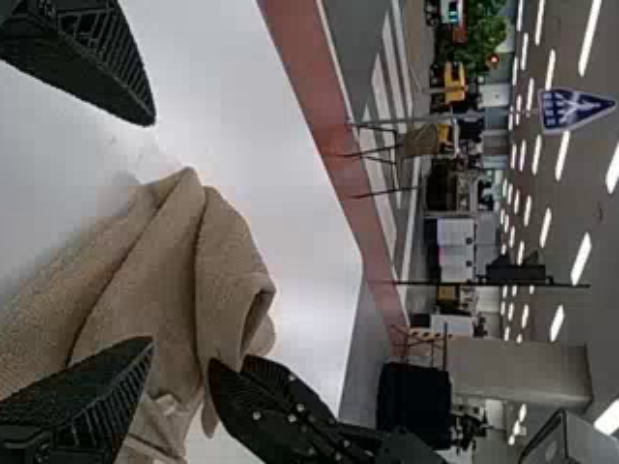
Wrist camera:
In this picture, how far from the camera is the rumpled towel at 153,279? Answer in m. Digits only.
0.30
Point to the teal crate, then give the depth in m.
Not in view.
